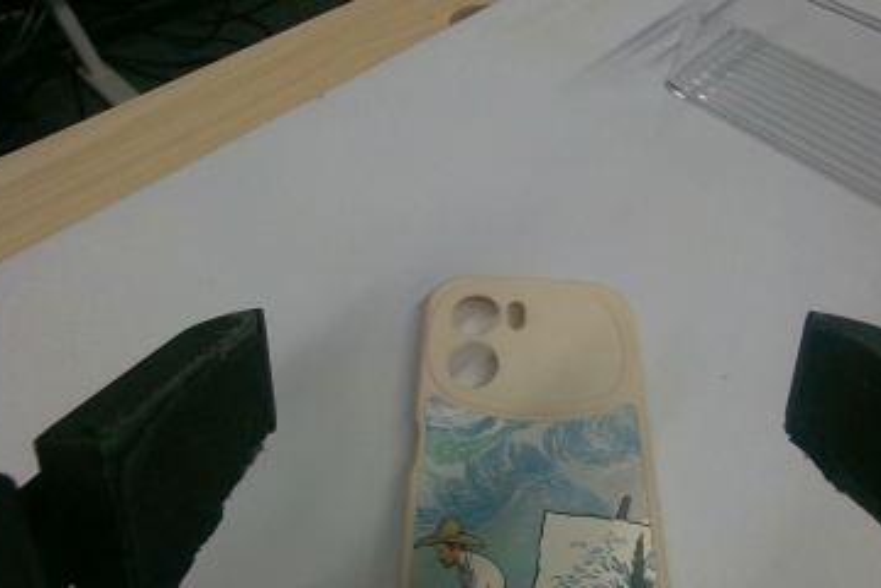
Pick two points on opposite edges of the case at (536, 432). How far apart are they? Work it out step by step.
Actual size ≈ 8.2 cm
Edges: (417, 432), (649, 432)
Apparent size = 649 − 417 = 232 px
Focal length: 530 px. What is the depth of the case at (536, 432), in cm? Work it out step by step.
Distance from the camera = focal length × actual size / apparent size = 530 × 8.2 / 232 = 18.7 cm
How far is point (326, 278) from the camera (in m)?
0.226
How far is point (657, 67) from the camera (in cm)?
32.1
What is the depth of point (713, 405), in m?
0.205
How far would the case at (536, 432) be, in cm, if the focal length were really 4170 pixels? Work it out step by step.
Distance from the camera = focal length × actual size / apparent size = 4170 × 8.2 / 232 = 147.4 cm
